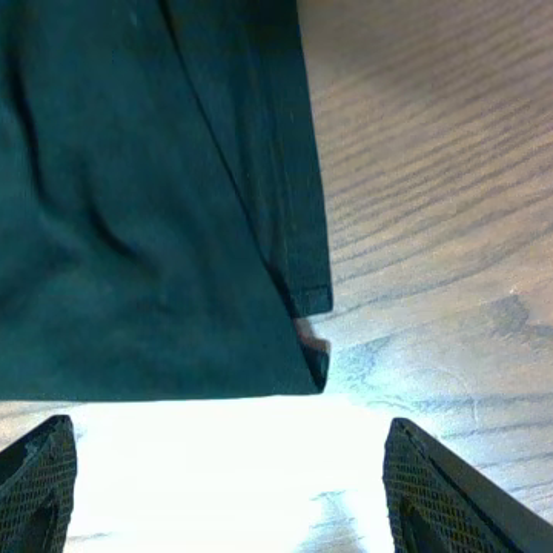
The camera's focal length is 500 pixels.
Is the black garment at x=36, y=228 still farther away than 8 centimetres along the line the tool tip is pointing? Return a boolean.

true

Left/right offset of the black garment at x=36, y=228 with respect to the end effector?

left by 9.1 centimetres

